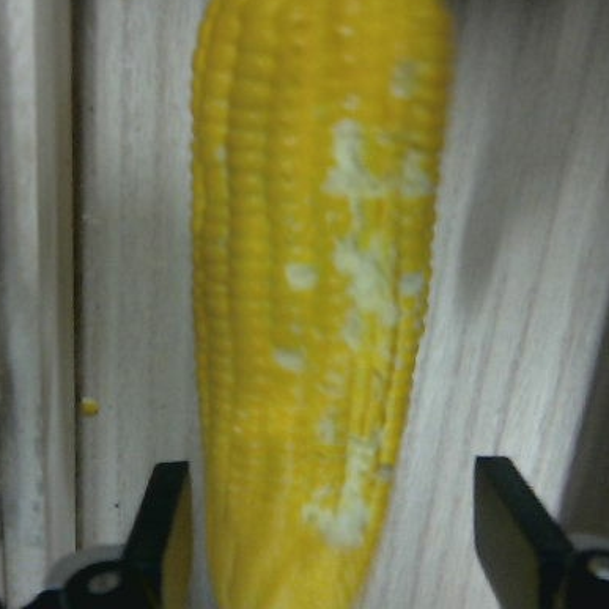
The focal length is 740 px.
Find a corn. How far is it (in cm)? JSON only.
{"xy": [323, 62], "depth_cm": 11.4}
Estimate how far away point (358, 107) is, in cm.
11.5
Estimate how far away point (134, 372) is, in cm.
19.5
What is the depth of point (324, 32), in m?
0.11
